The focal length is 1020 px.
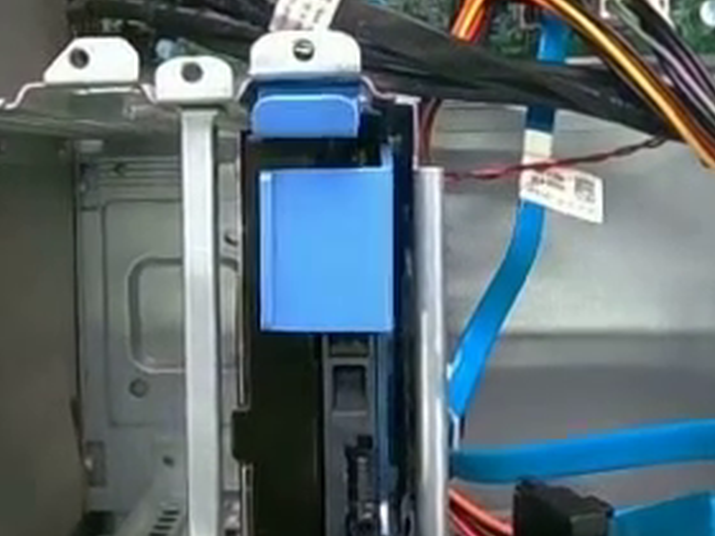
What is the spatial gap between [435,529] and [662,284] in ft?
0.570

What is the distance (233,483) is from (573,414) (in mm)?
180

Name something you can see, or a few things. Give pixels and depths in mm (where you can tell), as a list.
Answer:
- blue data cable [711, 524]
- disk [323, 241]: 162 mm
- metal drive cage [131, 93]: 164 mm

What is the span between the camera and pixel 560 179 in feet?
0.847

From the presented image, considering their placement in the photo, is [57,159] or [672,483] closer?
[57,159]

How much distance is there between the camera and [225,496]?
17.2 cm

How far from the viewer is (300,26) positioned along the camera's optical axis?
9.17 inches

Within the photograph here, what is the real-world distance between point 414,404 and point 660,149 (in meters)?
0.177

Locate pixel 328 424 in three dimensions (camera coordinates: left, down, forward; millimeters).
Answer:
(5, 26, 170)

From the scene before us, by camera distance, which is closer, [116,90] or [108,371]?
[116,90]

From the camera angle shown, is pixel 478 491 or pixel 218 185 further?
pixel 478 491

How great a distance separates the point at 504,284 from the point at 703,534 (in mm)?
87

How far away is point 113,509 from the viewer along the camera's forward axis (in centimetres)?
32.2

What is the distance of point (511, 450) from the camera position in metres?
0.214

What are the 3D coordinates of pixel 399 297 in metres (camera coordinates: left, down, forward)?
(-0.007, 0.005, 0.173)

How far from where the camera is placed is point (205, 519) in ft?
0.559

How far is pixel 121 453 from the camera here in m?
0.322

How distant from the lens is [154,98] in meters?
0.162
